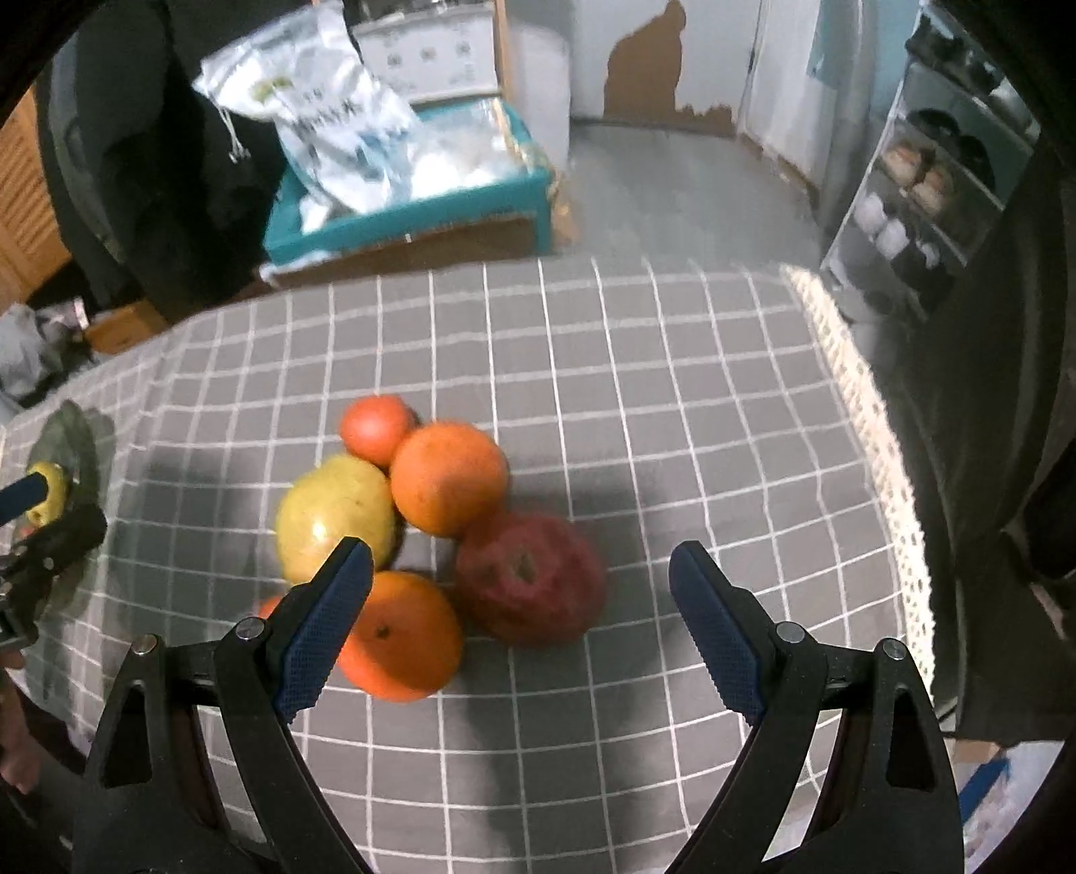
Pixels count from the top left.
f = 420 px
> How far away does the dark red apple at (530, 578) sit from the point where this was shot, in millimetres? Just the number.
166
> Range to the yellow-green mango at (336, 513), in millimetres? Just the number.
185
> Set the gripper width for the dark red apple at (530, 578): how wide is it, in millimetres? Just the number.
71
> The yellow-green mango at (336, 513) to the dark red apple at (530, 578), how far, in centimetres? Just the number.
9.7
